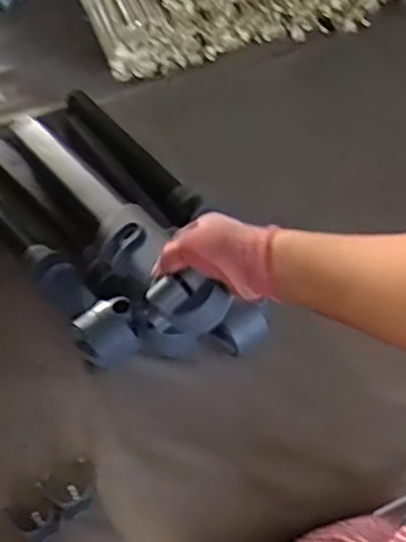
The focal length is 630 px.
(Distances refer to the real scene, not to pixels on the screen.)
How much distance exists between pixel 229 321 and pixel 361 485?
0.682 ft

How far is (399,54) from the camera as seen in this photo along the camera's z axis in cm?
99.4

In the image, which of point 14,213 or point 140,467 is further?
point 14,213

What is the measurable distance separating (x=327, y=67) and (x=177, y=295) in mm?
556

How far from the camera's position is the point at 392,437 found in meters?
0.65

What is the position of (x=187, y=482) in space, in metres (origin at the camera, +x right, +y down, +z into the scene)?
(-0.015, 0.208, 0.629)

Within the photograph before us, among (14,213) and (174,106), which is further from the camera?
(174,106)

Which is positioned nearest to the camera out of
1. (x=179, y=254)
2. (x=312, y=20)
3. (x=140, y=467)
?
(x=179, y=254)

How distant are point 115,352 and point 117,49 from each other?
45.0 cm

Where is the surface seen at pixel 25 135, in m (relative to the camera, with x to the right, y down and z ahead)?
(-0.223, -0.171, 0.800)

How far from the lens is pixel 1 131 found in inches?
35.01

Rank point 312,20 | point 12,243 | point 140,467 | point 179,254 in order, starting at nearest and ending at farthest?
point 179,254, point 140,467, point 12,243, point 312,20

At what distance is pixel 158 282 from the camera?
0.58 metres

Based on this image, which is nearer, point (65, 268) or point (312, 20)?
point (65, 268)

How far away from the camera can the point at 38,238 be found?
2.454 feet

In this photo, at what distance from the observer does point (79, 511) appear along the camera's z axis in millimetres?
612

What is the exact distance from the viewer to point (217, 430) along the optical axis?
64.7 cm

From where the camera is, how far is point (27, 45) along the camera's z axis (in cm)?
100.2

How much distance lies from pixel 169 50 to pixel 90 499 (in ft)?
2.05

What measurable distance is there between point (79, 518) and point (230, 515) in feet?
0.47

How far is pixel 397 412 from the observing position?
65.9 centimetres

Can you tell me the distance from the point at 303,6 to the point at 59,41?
384 millimetres

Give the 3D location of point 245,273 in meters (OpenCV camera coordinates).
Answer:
(0.036, 0.002, 0.537)
